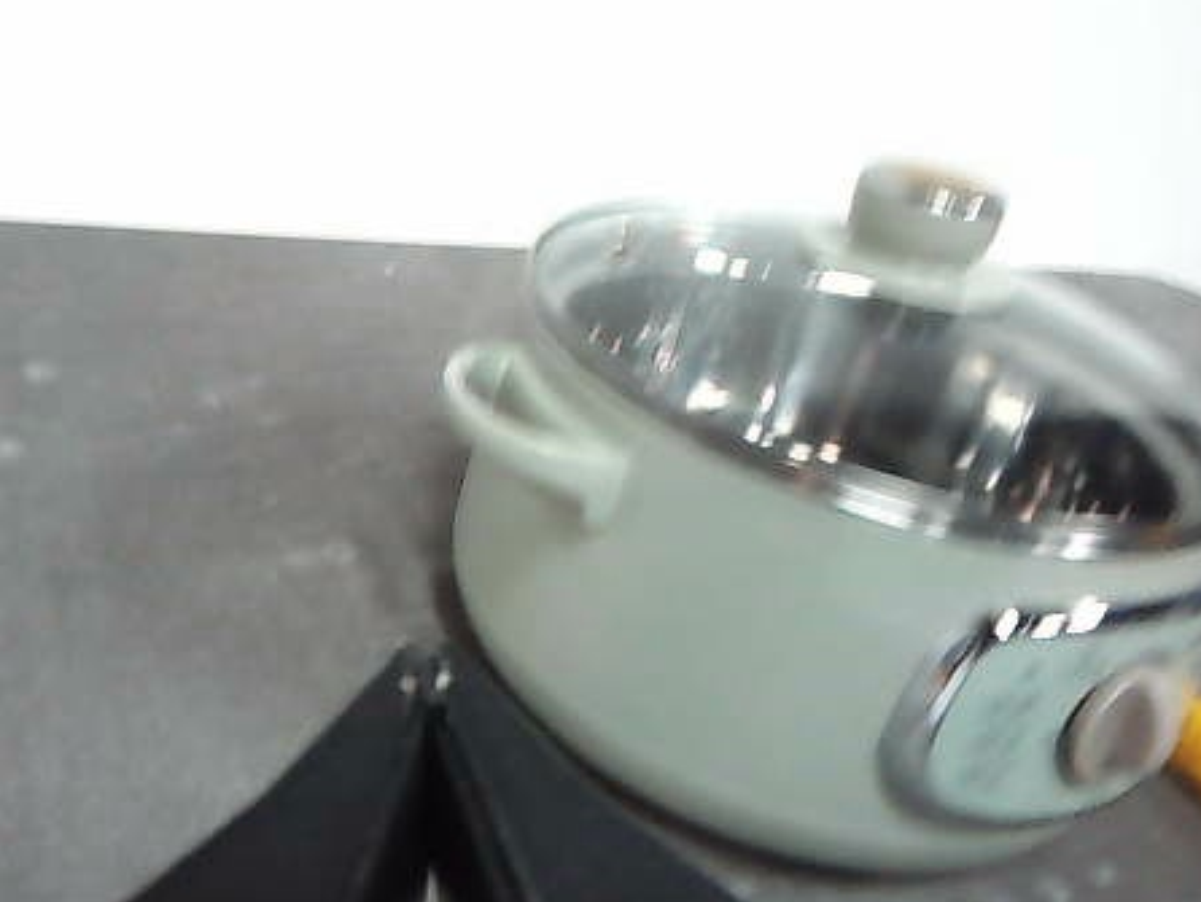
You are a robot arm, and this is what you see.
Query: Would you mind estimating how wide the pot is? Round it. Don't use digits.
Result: twenty-five centimetres
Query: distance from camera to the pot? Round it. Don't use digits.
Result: thirty-two centimetres
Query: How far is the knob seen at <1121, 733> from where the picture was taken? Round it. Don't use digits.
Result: thirty-four centimetres
